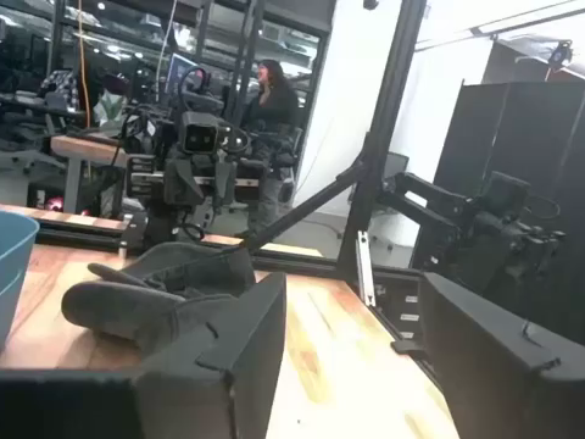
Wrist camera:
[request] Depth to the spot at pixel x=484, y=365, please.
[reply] It's roughly 0.07m from the lens.
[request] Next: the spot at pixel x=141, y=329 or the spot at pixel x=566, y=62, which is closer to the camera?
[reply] Going with the spot at pixel x=141, y=329.
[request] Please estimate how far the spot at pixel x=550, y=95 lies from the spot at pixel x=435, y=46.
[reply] It comes to 2.13m.
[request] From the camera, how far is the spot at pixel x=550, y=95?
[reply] 2.22m.
